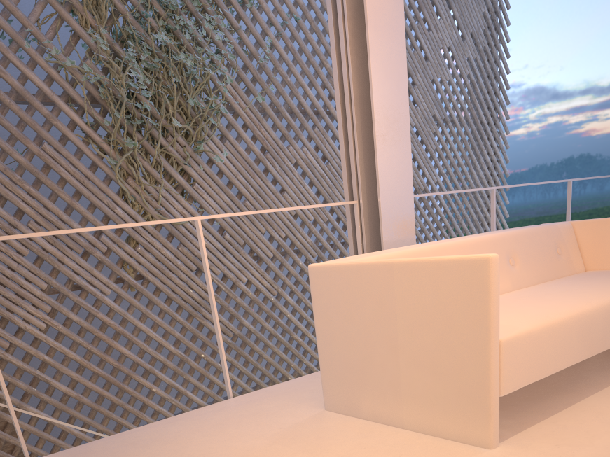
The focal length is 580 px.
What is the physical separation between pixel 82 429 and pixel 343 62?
153 cm

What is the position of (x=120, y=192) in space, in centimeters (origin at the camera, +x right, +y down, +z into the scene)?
(-88, -15, 307)

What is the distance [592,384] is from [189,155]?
2.40m

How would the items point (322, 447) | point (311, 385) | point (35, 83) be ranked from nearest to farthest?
point (322, 447)
point (311, 385)
point (35, 83)

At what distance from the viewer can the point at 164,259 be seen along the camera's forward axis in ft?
10.3

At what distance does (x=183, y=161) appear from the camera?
330 cm

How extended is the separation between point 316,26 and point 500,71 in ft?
7.25

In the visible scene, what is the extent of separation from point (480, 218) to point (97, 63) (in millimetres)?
3425

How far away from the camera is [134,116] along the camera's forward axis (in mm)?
3166

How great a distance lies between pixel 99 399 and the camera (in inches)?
112

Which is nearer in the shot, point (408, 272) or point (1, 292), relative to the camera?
point (408, 272)

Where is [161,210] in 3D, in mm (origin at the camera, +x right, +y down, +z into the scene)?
(-719, -74, 3181)

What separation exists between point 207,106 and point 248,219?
57cm

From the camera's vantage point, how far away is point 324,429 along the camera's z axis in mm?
1243

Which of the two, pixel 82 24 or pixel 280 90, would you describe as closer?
pixel 82 24

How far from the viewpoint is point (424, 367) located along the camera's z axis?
1.13 metres

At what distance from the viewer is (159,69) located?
329cm

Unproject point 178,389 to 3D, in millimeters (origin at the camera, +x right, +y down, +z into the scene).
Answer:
(-695, 826, 3096)

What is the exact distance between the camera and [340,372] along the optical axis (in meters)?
1.33

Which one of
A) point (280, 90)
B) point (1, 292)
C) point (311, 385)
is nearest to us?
point (311, 385)

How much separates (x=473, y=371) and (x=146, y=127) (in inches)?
96.9

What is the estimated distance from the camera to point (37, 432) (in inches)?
100
